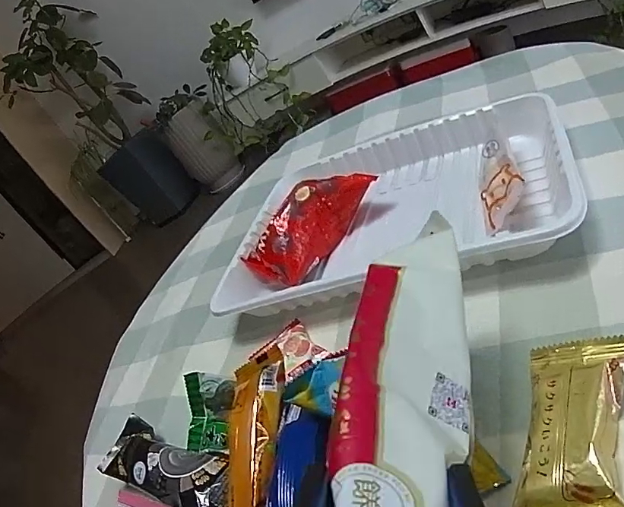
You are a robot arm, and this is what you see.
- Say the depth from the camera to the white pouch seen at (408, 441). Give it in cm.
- The camera is 10.7 cm from the white pouch seen at (408, 441).
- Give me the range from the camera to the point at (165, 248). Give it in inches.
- 94.9 in from the camera.
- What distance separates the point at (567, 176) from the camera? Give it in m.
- The camera is 0.240 m from the point at (567, 176).
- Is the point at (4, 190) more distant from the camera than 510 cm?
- nope
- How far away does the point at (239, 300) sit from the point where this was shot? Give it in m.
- Around 0.374 m.
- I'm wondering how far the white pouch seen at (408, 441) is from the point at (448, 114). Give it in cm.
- About 43.2 cm, straight-line.
